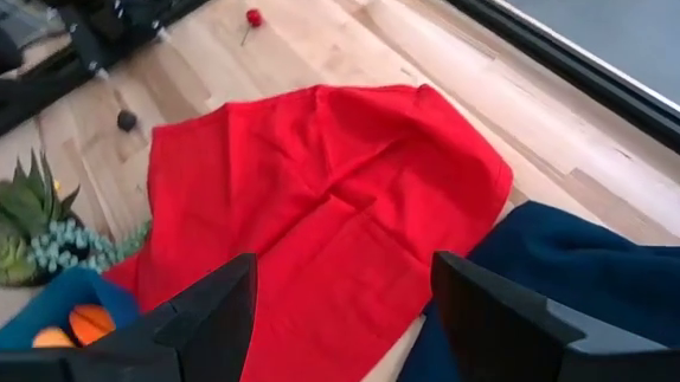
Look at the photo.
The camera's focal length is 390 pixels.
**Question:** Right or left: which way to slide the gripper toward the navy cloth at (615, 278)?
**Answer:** right

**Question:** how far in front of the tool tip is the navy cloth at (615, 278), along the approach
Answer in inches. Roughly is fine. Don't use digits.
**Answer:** six inches

